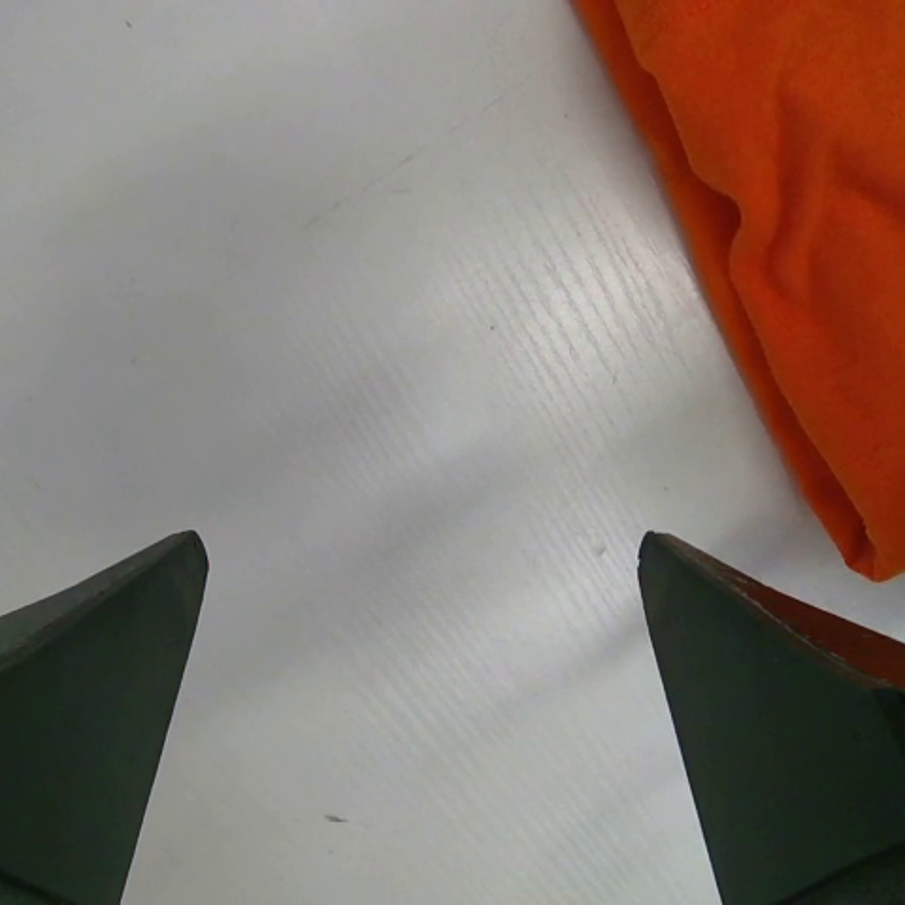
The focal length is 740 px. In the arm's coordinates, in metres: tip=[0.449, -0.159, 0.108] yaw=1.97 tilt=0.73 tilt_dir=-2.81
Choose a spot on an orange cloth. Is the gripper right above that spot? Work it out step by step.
Orange cloth: at (839, 140)
Going straight down, the gripper lands at: (403, 472)
Offset right in the image: about 0.118 m
Offset up in the image: about 0.097 m
Image right, in the arm's axes = (cos(yaw), sin(yaw)) = (cos(1.97), sin(1.97)) = (-0.389, 0.921)
Image up, in the arm's axes = (-sin(yaw), cos(yaw)) = (-0.921, -0.389)
Move = offset right * image right + offset up * image up = 0.118 * (-0.389, 0.921) + 0.097 * (-0.921, -0.389) = (-0.135, 0.071) m
Goal = tip + move = (0.449, -0.159) + (-0.135, 0.071) = (0.314, -0.088) m
Distance to move = sqrt((-0.135)^2 + 0.071^2) = 0.153 m
Lined up (within 0.02 m)? 0.153 >= 0.02, so no
